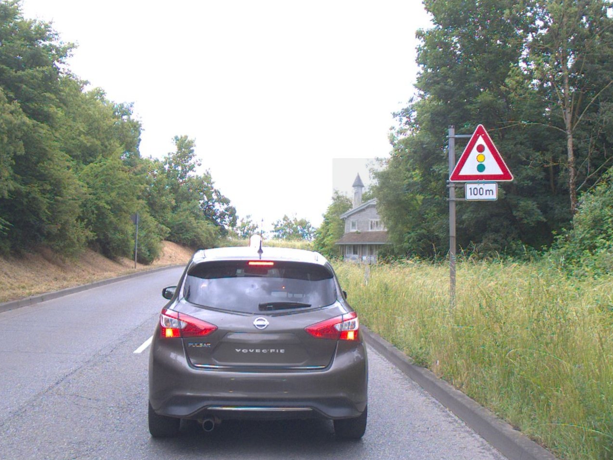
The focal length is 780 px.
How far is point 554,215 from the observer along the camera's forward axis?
31.0 meters

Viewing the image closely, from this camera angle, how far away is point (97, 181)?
33.0 m

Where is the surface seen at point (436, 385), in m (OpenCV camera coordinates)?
(1.42, 1.63, 8.54)

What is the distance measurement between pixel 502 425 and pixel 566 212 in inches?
965

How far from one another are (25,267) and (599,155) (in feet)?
71.6

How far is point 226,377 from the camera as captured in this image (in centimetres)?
564

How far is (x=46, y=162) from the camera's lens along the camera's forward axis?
26.3m

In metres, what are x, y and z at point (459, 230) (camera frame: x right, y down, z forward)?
(6.53, 0.01, 33.31)

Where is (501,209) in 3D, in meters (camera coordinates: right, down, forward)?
(8.86, -0.89, 35.62)

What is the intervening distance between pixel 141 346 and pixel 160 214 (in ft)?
158

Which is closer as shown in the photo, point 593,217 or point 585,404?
point 585,404

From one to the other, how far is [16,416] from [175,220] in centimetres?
6411

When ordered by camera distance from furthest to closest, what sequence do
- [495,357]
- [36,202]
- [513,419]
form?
[36,202] > [495,357] > [513,419]

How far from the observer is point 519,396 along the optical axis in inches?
263

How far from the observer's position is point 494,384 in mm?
7178

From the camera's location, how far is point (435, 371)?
29.8 ft

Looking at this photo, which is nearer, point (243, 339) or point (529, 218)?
point (243, 339)

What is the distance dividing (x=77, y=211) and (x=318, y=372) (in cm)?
2586

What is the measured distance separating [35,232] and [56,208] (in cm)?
217

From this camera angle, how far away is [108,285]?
27557 millimetres

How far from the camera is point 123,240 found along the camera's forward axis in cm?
4224

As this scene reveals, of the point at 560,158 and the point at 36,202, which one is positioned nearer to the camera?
the point at 36,202

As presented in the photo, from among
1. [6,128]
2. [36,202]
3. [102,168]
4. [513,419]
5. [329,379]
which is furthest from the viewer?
[102,168]
